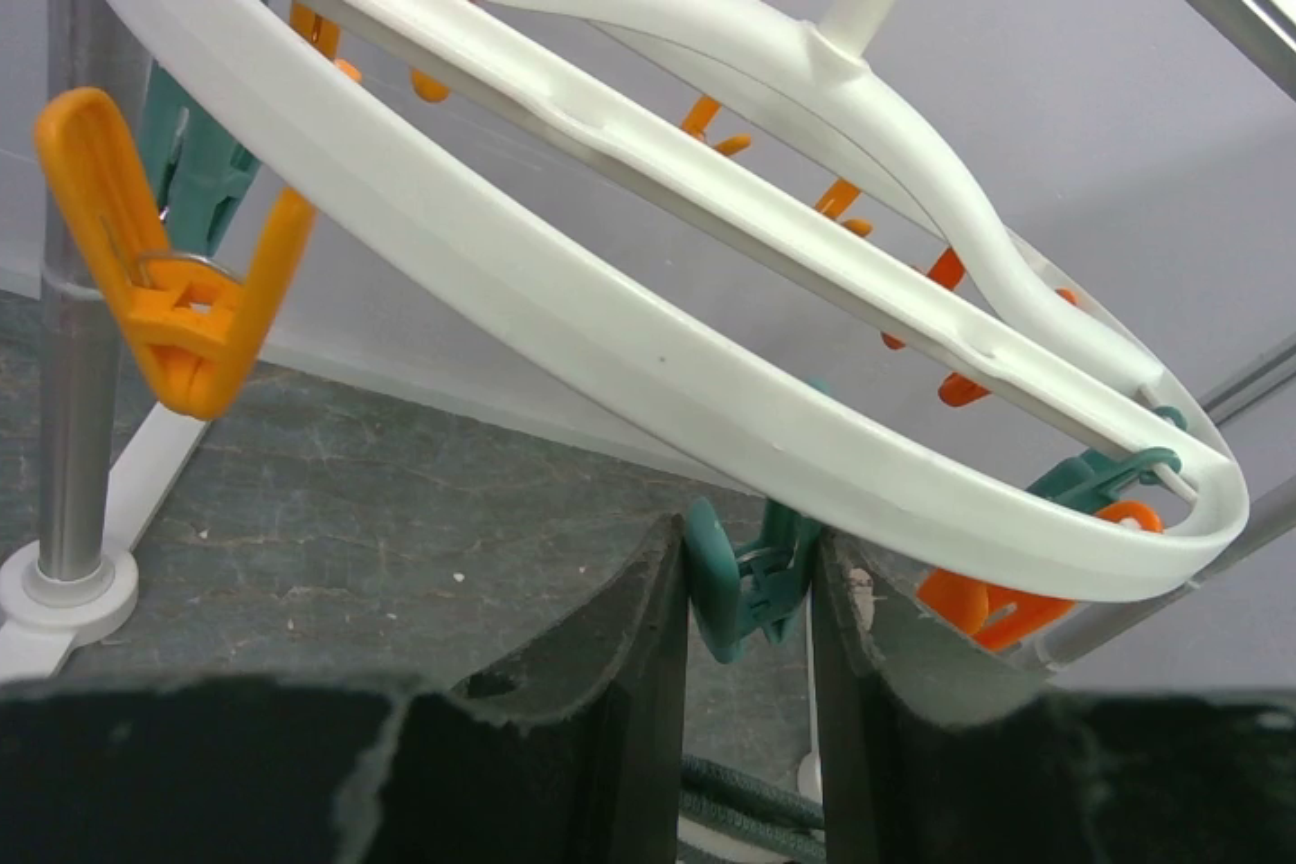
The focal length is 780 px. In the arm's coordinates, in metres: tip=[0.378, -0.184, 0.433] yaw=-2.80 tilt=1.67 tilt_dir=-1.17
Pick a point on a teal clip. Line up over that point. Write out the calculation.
Teal clip: at (737, 611)
Where the gripper would land: below the image
Offset right in the image ~ 0.000 m
Offset up in the image ~ -0.016 m (measured in the arm's xy plane; from this camera angle, the point appears above the landing spot)
Image right, in the arm's axes = (cos(yaw), sin(yaw)) = (cos(-2.80), sin(-2.80)) = (-0.942, -0.335)
Image up, in the arm's axes = (-sin(yaw), cos(yaw)) = (0.335, -0.942)
Move = offset right * image right + offset up * image up = 0.000 * (-0.942, -0.335) + (-0.016) * (0.335, -0.942) = (-0.005, 0.015) m
New position = tip + move = (0.378, -0.184) + (-0.005, 0.015) = (0.373, -0.169) m
Length of the move = sqrt((-0.005)**2 + 0.015**2) = 0.016 m
Lined up before the move (within 0.02 m)? 0.016 < 0.02, so yes
